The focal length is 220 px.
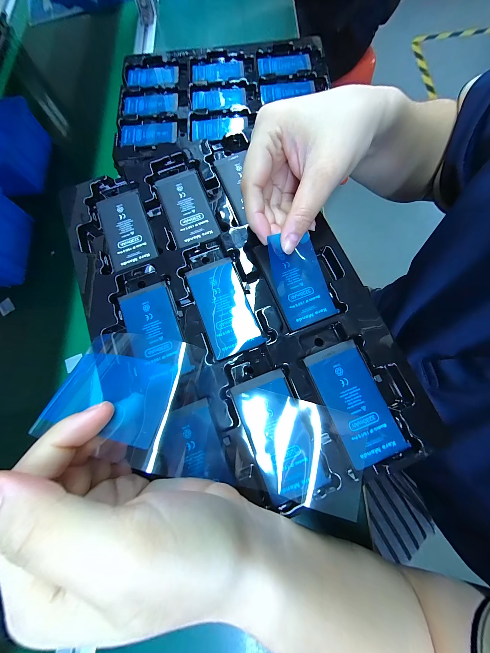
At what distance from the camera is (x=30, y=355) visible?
40.0 cm

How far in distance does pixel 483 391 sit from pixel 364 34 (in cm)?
109.2

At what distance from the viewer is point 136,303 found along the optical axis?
19.4 cm

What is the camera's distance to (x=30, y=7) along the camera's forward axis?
0.520 meters

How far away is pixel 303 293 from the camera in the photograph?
7.50 inches

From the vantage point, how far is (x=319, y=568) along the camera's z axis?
0.134m

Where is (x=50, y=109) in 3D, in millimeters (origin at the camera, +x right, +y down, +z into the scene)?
(-550, -613, 622)

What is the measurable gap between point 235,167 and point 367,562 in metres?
0.372

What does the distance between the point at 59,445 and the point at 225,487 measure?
0.302ft

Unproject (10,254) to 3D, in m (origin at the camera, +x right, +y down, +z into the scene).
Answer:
(-0.349, -0.108, 0.327)

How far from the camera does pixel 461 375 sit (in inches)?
7.16

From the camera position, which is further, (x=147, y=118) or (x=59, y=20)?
(x=59, y=20)

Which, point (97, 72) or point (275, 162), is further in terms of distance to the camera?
point (97, 72)

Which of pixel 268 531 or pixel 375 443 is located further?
pixel 375 443

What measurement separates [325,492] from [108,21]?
1049mm

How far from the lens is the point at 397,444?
15.9cm

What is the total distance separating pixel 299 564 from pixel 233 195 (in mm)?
283

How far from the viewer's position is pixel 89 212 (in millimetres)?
212

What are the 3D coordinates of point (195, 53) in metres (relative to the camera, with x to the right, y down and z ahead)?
(-0.081, -0.451, 0.363)

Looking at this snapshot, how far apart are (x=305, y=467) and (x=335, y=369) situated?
75 millimetres

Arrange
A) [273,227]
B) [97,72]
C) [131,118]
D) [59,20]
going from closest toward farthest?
[273,227], [131,118], [59,20], [97,72]

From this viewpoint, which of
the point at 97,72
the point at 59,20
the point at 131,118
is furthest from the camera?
the point at 97,72

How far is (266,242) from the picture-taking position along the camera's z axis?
17.3 cm
